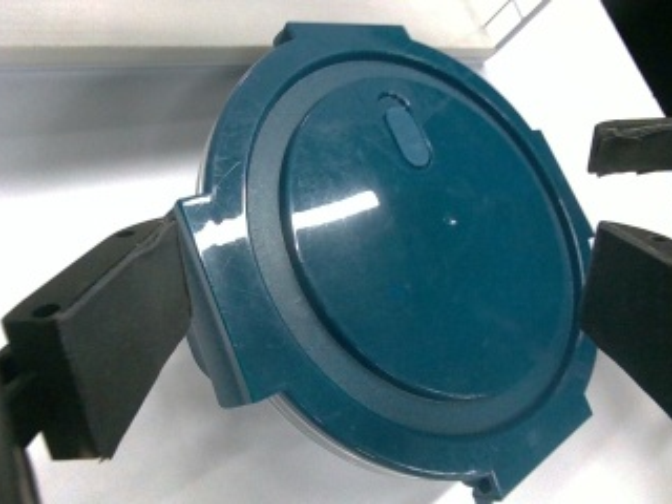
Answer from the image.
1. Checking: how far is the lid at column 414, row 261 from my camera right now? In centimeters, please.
13 cm
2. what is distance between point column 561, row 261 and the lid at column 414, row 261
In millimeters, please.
68 mm
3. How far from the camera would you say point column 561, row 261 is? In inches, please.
6 in
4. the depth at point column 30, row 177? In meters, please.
0.16 m
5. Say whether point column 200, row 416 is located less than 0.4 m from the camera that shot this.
Yes
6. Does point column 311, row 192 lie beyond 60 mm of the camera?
Yes
